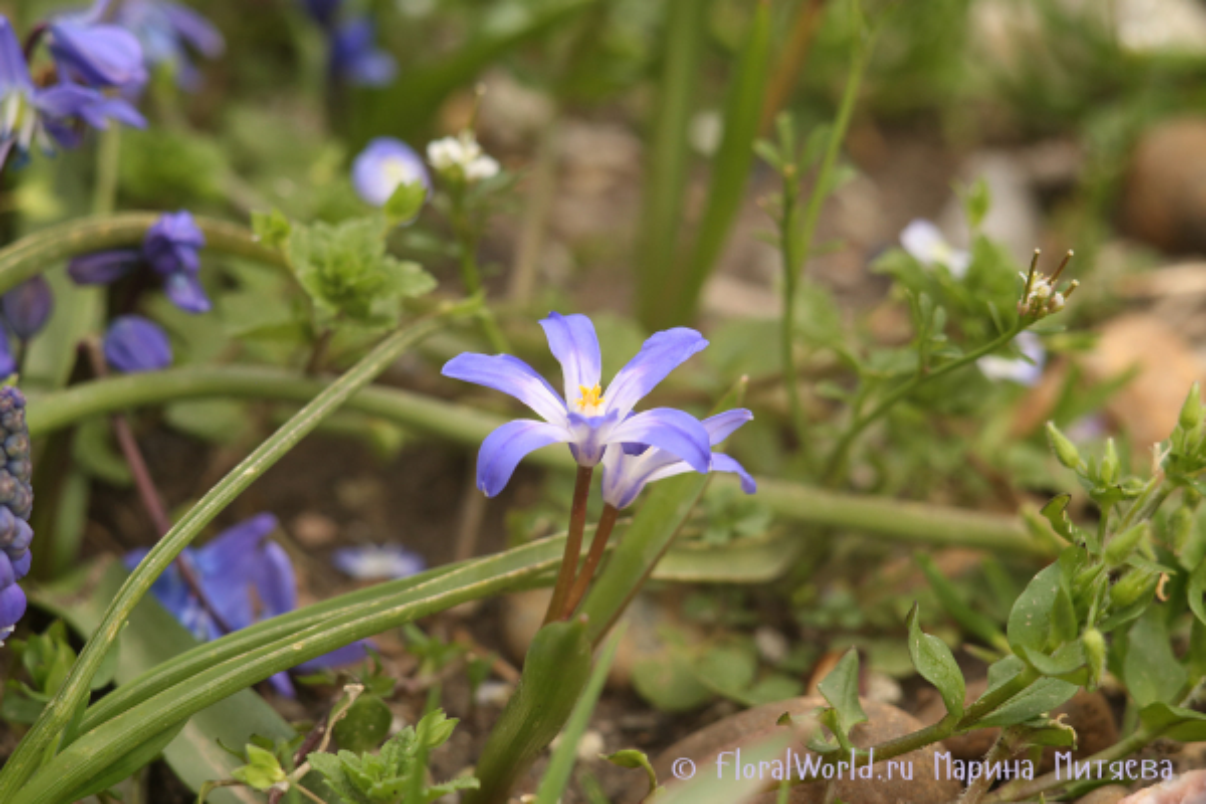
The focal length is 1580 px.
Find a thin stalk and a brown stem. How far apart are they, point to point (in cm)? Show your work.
Thin stalk: pixel (487, 423), depth ≈ 25.0 cm
Brown stem: pixel (149, 489), depth ≈ 23.6 cm
Gap across the image ≈ 5.0 cm
Depth gap = 25.0 - 23.6 = 1.4 cm
Distance = √(gap across the image² + depth gap²) = √(5.0² + 1.4²) = 5.2 cm
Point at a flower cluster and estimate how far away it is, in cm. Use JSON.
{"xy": [599, 411], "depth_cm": 19.5}
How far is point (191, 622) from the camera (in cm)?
23.0
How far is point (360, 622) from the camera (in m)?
0.20
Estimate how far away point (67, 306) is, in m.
0.26
